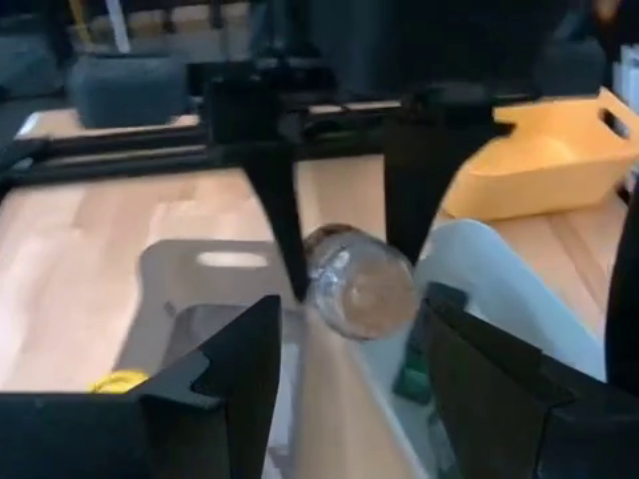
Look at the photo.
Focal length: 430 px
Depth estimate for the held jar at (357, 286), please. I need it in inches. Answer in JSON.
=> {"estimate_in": 6}
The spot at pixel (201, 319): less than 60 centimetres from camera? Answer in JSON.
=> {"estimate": true}
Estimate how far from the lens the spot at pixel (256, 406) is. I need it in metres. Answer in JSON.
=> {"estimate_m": 0.08}
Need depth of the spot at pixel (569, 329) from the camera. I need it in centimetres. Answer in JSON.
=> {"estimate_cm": 29}
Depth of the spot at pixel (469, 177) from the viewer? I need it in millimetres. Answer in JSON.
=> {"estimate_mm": 401}
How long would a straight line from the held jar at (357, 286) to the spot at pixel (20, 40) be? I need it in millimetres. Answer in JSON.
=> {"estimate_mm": 3546}
